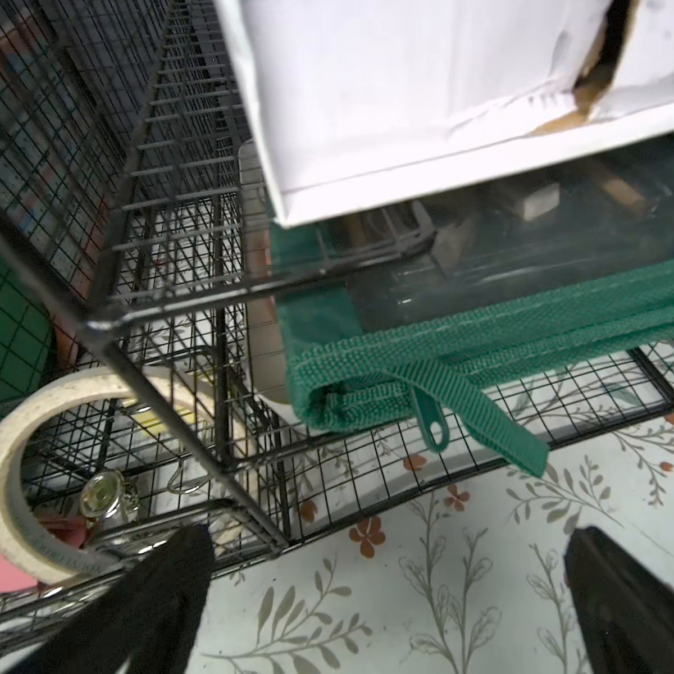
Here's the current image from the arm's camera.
Prompt: Is the tape roll seen at (x=28, y=546) on the gripper's right or left side?
Response: From what I can see, left.

Prompt: What's the approach distance from the fingertips to the tape roll seen at (x=28, y=546) (centimeters)?
Response: It's 2.6 cm.

